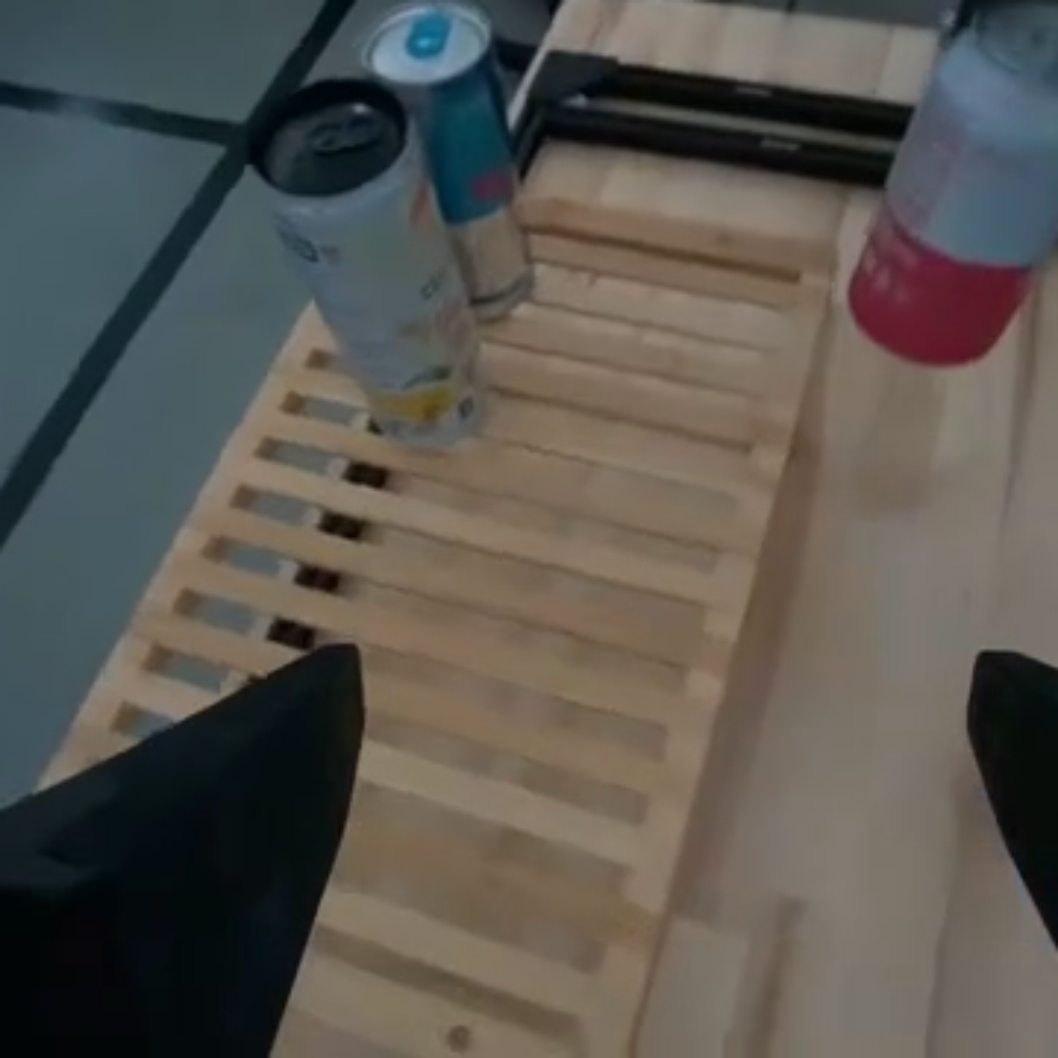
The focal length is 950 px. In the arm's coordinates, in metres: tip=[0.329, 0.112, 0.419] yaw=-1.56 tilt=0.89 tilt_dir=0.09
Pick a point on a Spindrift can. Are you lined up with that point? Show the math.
Spindrift can: at (442, 63)
Where the gripper would land if lowered vertically: (706, 1014)
Offset right in the image ~ -0.084 m
Offset up in the image ~ 0.304 m
Image right, in the arm's axes = (cos(yaw), sin(yaw)) = (cos(-1.56), sin(-1.56)) = (0.011, -1.000)
Image up, in the arm's axes = (-sin(yaw), cos(yaw)) = (1.000, 0.011)
Move = offset right * image right + offset up * image up = -0.084 * (0.011, -1.000) + 0.304 * (1.000, 0.011) = (0.303, 0.087) m
Goal = tip + move = (0.329, 0.112) + (0.303, 0.087) = (0.632, 0.199) m
Distance to move = sqrt(0.303**2 + 0.087**2) = 0.315 m
Lined up (within 0.02 m)? 0.315 >= 0.02, so no
